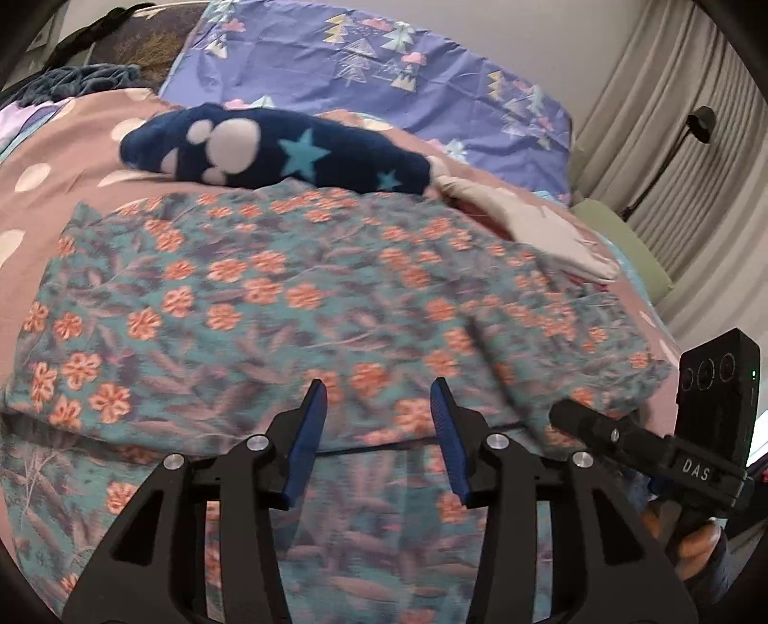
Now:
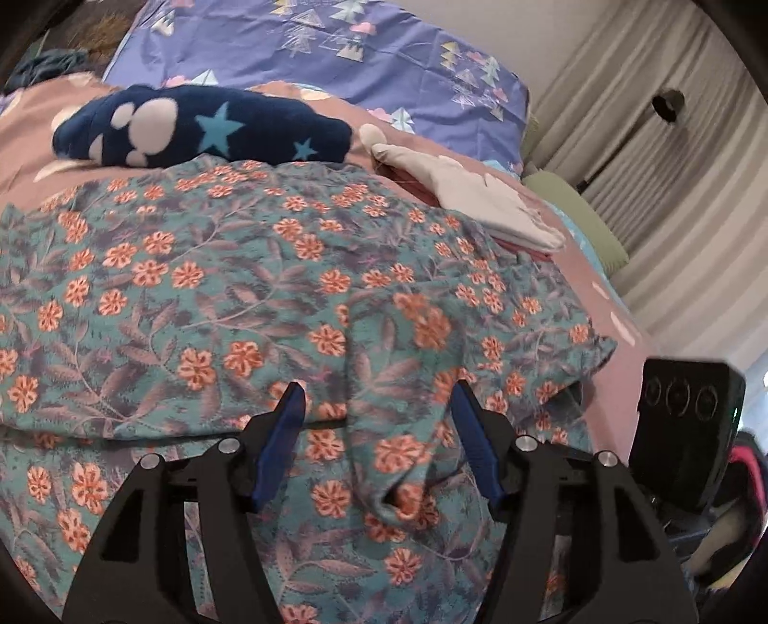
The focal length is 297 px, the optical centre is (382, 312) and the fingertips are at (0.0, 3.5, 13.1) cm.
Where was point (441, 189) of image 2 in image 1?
[513, 223]
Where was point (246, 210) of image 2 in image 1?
[350, 237]
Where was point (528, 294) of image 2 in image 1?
[595, 323]
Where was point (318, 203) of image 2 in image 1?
[412, 234]
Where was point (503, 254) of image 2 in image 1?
[569, 286]
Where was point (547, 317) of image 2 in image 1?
[612, 344]
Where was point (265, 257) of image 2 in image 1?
[379, 284]
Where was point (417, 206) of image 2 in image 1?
[495, 240]
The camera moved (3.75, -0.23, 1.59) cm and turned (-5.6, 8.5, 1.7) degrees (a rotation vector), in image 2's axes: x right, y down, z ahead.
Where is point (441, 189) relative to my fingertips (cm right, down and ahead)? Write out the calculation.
Match in image 1: (513, 223)
Lens distortion: too large to triangulate
Depth ~ 30.0 cm
Right of the camera ~ 6.5 cm
Down from the camera ~ -13.3 cm
From the fingertips = (right, down, depth) - fingertips = (6.5, -13.3, 30.0) - (0.0, 3.5, 13.1) = (6.5, -16.8, 16.9) cm
If I closed now, would that point be between the fingertips? no
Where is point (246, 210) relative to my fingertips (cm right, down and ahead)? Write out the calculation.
Match in image 1: (350, 237)
Lens distortion: too large to triangulate
Depth ~ 17.7 cm
Right of the camera ~ -9.2 cm
Down from the camera ~ -6.8 cm
From the fingertips = (right, down, depth) - fingertips = (-9.2, -6.8, 17.7) - (0.0, 3.5, 13.1) = (-9.2, -10.3, 4.6) cm
If I closed now, would that point be between the fingertips? no
